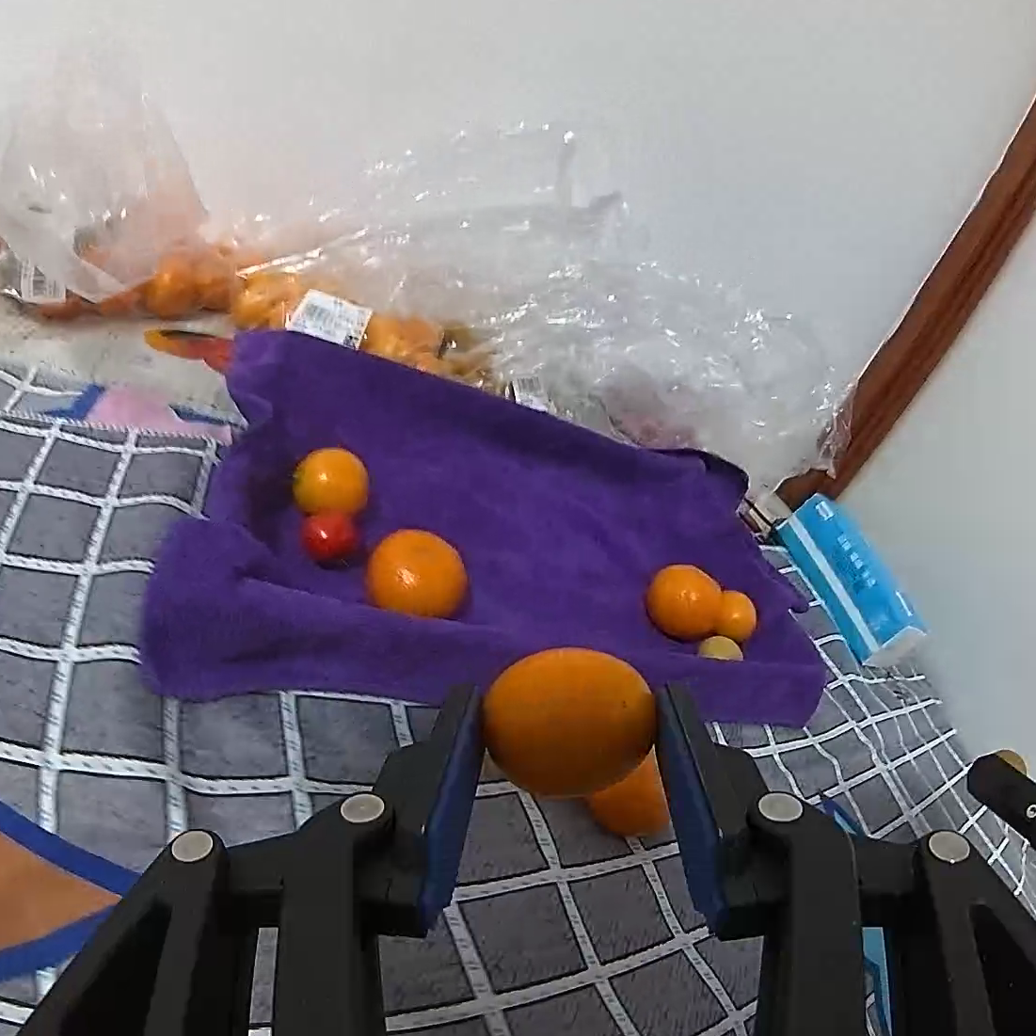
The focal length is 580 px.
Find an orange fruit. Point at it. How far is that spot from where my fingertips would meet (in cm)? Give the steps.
Where the fingertips would meet: pixel (567, 702), depth ~ 13.1 cm
Orange fruit: pixel (570, 719), depth ~ 10.0 cm
Forward = object depth - fingertip depth = 10.0 - 13.1 = -3.1 cm
Right of the fingertips ~ 0.1 cm
Down from the fingertips ~ -0.5 cm
Straight-line distance = sqrt(forward**2 + right**2 + down**2) = sqrt((-3.1)**2 + 0.1**2 + (-0.5)**2) = 3.1 cm
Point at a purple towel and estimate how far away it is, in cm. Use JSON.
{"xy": [560, 519], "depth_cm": 35.9}
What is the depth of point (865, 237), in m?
0.54
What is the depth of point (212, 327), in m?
0.32
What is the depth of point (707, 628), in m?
0.31
